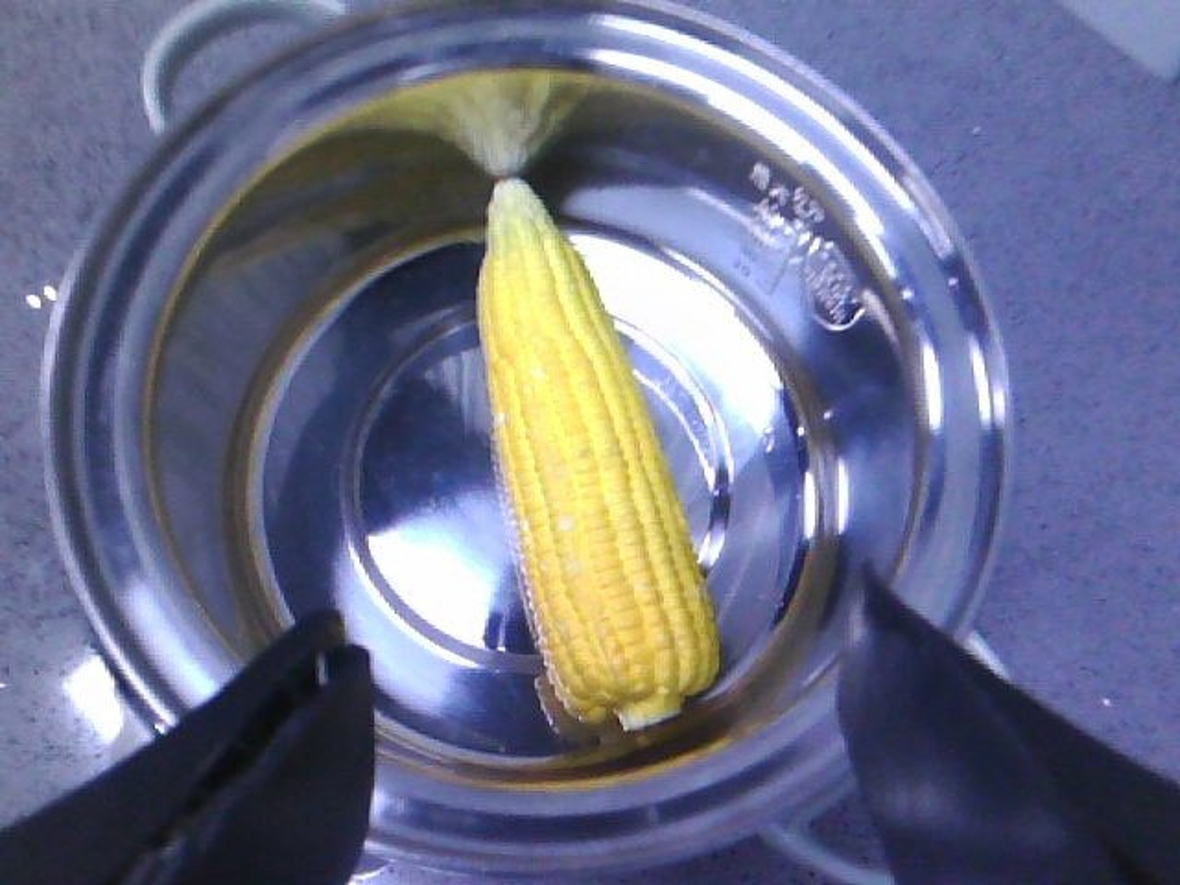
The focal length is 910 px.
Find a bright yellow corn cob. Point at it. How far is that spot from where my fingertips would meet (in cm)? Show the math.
Where the fingertips would meet: at (607, 670), depth ≈ 11.7 cm
Bright yellow corn cob: at (620, 609), depth ≈ 24.8 cm
Forward = object depth − fingertip depth = 24.8 − 11.7 = 13.1 cm
Right of the fingertips ≈ 0.7 cm
Down from the fingertips ≈ 1.9 cm
Straight-line distance = √(forward² + right² + down²) = √(13.1² + 0.7² + 1.9²) = 13.3 cm
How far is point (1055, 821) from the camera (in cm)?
6.7
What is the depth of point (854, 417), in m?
0.280
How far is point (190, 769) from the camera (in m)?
0.078
